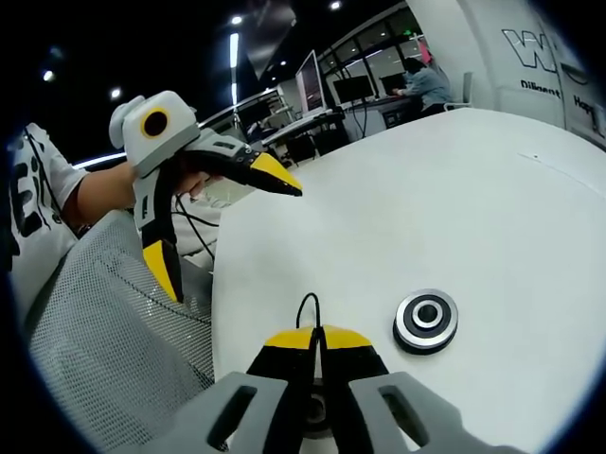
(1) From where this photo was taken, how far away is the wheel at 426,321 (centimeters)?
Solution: It's 9.7 cm away.
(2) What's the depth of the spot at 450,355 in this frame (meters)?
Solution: Looks like 0.085 m.
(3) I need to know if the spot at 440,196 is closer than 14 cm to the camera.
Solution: no
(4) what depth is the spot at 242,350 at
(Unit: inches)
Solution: Maybe 5.8 in.
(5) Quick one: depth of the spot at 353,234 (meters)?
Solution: 0.220 m, roughly.
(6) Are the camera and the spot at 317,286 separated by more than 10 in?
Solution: no
